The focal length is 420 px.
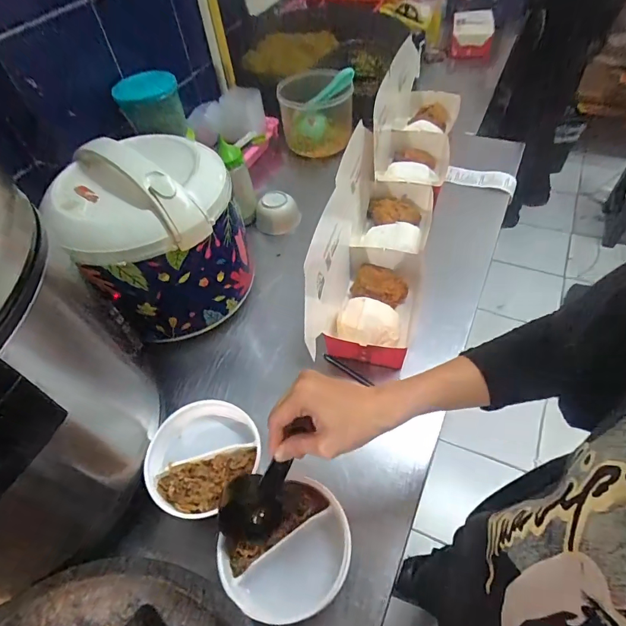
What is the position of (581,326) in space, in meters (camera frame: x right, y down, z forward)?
(0.206, 0.010, 0.319)

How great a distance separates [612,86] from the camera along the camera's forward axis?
74.06 inches

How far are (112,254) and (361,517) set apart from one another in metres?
0.423

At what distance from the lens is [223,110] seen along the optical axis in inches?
36.24

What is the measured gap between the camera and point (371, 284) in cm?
65.0

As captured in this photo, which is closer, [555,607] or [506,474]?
[555,607]

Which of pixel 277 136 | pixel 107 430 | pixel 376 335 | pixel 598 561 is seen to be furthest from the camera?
pixel 277 136

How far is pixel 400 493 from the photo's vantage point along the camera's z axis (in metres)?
0.498

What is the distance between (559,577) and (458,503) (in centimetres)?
119.7

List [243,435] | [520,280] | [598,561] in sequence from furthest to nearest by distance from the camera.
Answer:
[520,280] > [243,435] > [598,561]

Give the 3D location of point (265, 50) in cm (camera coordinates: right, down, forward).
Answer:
(-12.5, -68.5, 108.5)

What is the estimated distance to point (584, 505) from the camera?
0.729 feet

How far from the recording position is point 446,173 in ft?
2.875

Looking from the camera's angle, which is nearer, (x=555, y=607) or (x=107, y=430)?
(x=555, y=607)

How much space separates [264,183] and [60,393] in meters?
0.662

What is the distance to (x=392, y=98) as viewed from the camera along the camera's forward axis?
38.09 inches

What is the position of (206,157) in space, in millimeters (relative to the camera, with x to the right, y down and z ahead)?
(-148, -217, 581)

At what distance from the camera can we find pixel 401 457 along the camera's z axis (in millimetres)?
526

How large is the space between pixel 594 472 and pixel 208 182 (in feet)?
1.821

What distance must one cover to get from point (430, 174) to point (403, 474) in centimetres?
58.4

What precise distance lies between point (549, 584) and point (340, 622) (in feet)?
0.853

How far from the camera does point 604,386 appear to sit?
32.3cm

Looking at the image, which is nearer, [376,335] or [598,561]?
[598,561]
